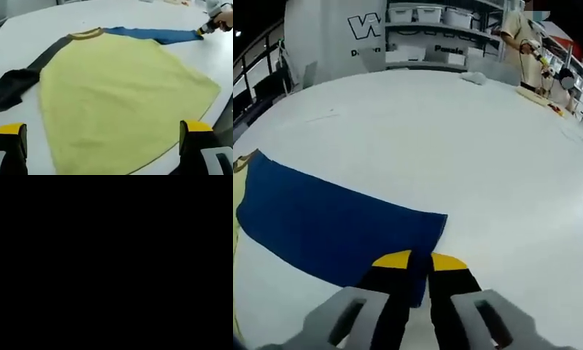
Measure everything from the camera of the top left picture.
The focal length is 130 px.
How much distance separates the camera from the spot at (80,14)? Estimated at 0.631 m.
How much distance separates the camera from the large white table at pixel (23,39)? Estimated at 0.410 m.
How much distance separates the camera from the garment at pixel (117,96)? Estimated at 0.247 m.
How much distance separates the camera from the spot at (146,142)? Estimated at 0.188 m.
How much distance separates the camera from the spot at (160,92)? Estimated at 0.257 m.
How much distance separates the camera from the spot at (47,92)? Estimated at 0.240 m.
